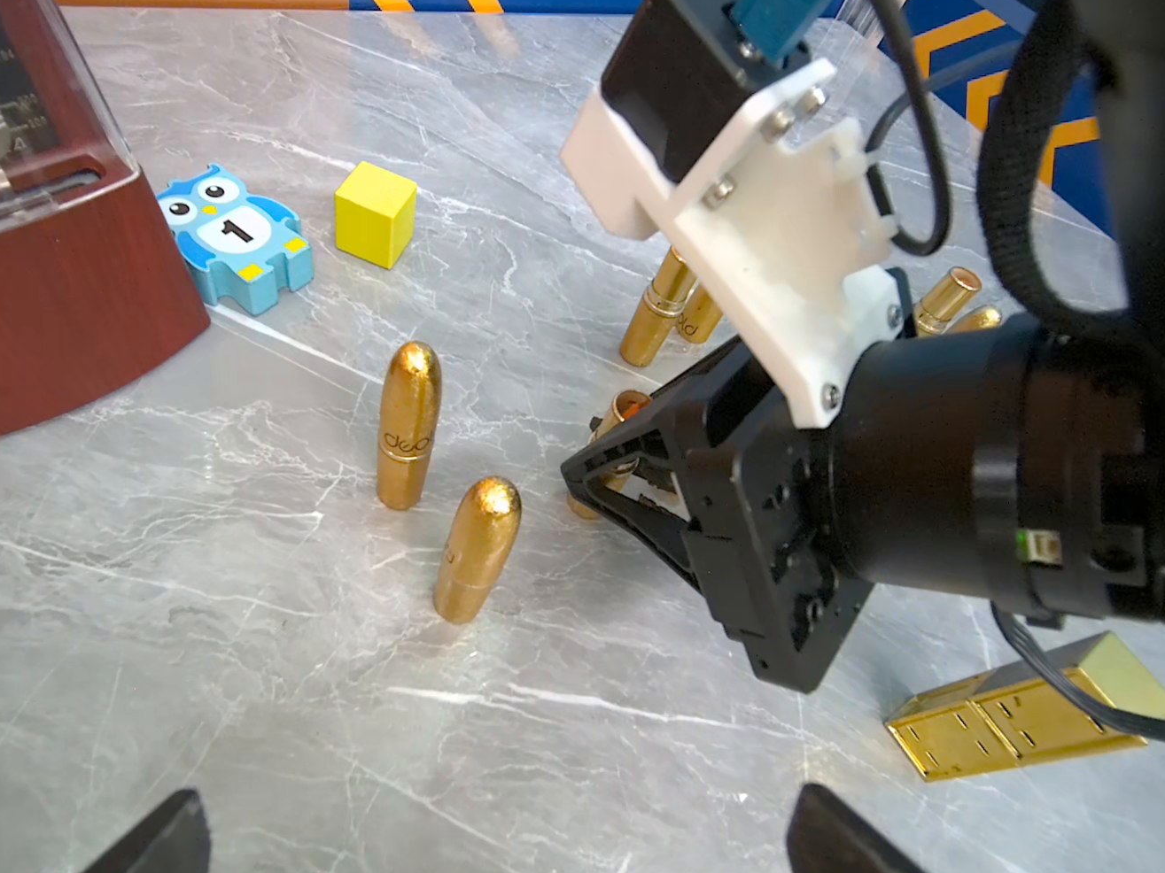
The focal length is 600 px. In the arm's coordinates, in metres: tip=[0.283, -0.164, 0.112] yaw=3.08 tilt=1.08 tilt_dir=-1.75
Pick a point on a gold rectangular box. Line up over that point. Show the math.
Gold rectangular box: at (1023, 716)
Where the gripper would land: (429, 861)
Gap right in the picture ≈ 0.176 m
Gap up in the picture ≈ 0.036 m
Picture right, in the arm's axes = (cos(yaw), sin(yaw)) = (cos(3.08), sin(3.08)) = (-0.998, 0.062)
Picture up, in the arm's axes = (-sin(yaw), cos(yaw)) = (-0.062, -0.998)
Move = gap right · picture right + gap up · picture up = 0.176 · (-0.998, 0.062) + 0.036 · (-0.062, -0.998) = (-0.178, -0.025) m
New position = tip + move = (0.283, -0.164) + (-0.178, -0.025) = (0.105, -0.189) m
Length of the move = √((-0.178)² + (-0.025)²) = 0.180 m
Lined up already (within 0.02 m)? 0.180 ≥ 0.02, so no
